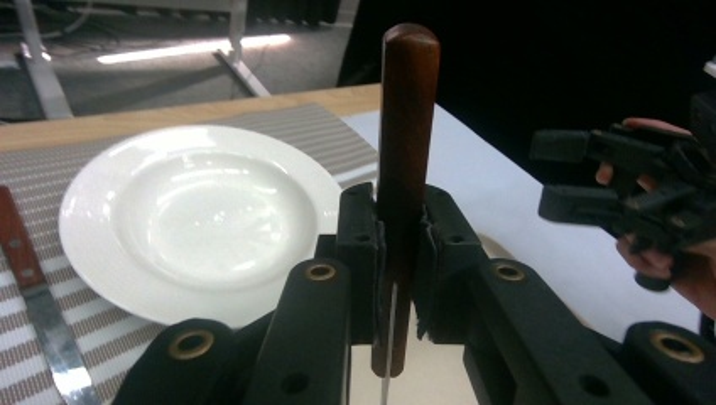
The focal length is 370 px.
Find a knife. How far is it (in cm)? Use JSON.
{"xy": [63, 356], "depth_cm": 21.5}
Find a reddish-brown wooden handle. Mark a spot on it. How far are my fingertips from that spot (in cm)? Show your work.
Where the fingertips would meet: pixel (389, 227), depth ≈ 11.4 cm
Reddish-brown wooden handle: pixel (411, 46), depth ≈ 7.2 cm
Ahead = object depth - fingertip depth = 7.2 - 11.4 = -4.2 cm
Right of the fingertips ≈ 0.1 cm
Down from the fingertips ≈ -3.8 cm
Total distance = sqrt(ahead^2 + right^2 + down^2) = sqrt((-4.2)^2 + 0.1^2 + (-3.8)^2) = 5.7 cm
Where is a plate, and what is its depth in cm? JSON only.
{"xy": [200, 206], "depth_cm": 31.9}
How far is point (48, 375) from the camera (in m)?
0.208
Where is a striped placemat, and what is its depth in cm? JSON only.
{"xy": [37, 171], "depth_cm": 30.6}
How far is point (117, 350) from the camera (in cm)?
22.7
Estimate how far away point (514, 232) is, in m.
0.449
